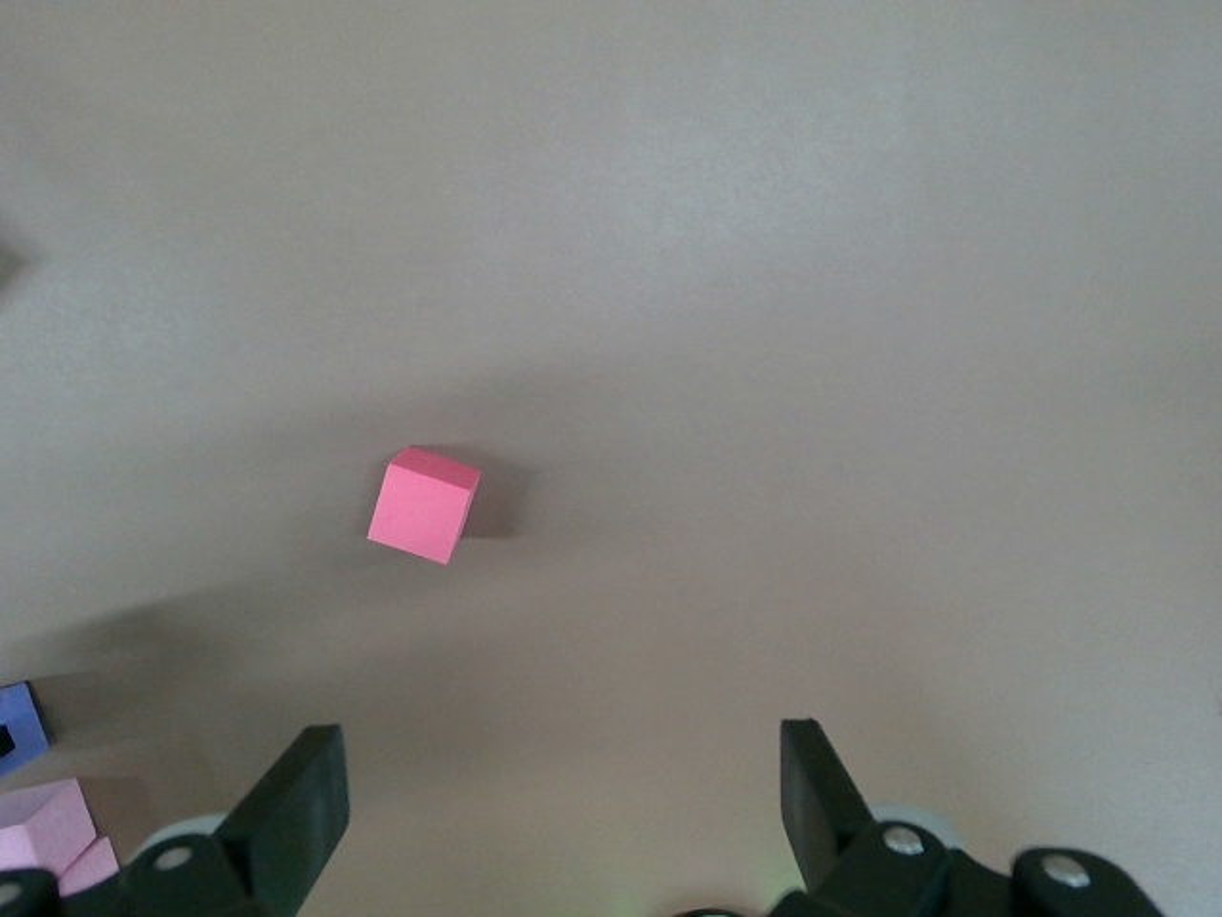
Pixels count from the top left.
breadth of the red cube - 6.3 centimeters
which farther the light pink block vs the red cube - the light pink block
